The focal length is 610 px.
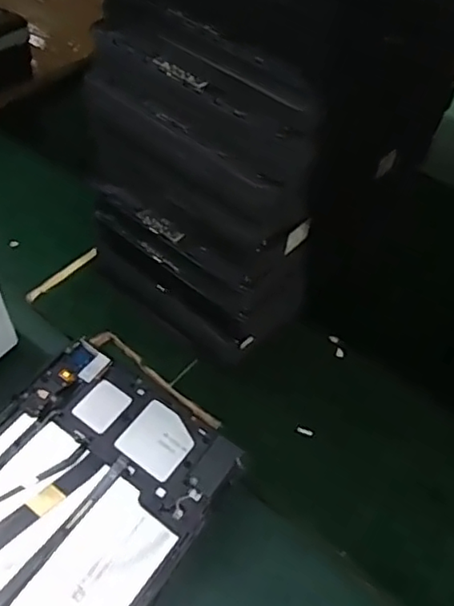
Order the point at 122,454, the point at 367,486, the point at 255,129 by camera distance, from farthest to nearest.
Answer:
the point at 367,486 > the point at 122,454 > the point at 255,129

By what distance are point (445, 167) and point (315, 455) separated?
1.770 ft

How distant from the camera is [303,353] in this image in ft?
1.652

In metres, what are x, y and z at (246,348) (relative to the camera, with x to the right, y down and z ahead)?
(0.013, 0.032, 0.455)

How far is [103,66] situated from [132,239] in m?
0.125

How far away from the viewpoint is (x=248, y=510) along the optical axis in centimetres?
41.6

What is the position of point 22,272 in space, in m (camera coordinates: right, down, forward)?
(-0.190, -0.029, 0.557)

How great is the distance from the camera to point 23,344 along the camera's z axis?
490 millimetres

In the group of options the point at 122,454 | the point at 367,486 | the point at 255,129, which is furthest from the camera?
the point at 367,486

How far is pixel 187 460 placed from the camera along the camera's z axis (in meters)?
0.394

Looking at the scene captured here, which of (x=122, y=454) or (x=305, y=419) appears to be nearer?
(x=122, y=454)

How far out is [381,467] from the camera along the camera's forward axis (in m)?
0.449

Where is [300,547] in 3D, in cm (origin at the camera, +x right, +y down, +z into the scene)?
(4.6, 15.6, 41.2)

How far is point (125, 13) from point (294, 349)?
28.4 centimetres

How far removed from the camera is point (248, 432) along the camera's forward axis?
45.2cm

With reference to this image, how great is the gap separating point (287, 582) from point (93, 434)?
0.503 feet

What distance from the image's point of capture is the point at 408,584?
15.93 inches

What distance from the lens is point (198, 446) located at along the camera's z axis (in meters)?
0.400

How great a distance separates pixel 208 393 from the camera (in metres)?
0.476

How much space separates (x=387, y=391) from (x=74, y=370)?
241mm

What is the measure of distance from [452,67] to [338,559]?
0.355 meters
